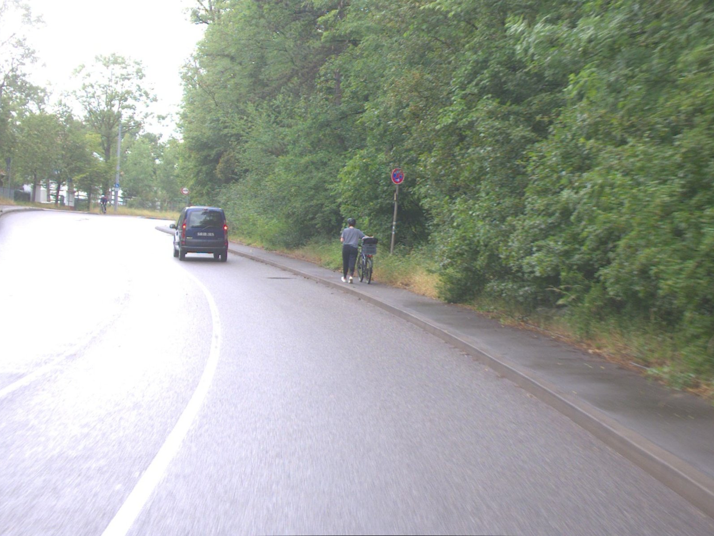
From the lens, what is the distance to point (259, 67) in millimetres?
68245

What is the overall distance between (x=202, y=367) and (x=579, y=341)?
504 centimetres

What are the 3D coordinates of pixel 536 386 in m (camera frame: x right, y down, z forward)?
(1.78, 1.17, 15.17)

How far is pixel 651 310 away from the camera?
18.7 m

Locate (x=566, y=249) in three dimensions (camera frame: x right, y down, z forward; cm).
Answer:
(274, -24, 1992)

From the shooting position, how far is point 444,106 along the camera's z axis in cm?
2688

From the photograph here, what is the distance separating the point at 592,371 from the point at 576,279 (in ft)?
12.4

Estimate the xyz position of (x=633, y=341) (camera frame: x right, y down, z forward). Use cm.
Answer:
(321, 84, 1766)

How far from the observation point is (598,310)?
19.1m

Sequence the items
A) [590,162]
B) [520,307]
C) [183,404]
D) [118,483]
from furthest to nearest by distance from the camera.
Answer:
1. [520,307]
2. [590,162]
3. [183,404]
4. [118,483]

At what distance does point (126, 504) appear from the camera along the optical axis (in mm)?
8760

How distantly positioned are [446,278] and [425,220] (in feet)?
33.0

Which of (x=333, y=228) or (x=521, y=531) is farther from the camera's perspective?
(x=333, y=228)

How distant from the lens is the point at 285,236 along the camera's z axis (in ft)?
200

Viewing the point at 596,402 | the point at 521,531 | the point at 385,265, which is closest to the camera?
the point at 521,531

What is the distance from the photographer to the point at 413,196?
40.0m

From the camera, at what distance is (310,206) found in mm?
52987

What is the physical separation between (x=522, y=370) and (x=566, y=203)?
502 centimetres

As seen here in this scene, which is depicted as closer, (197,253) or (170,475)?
(170,475)

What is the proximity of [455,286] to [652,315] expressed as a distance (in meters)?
10.4

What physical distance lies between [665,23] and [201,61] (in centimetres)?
5511

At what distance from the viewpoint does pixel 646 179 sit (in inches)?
655

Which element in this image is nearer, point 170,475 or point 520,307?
point 170,475
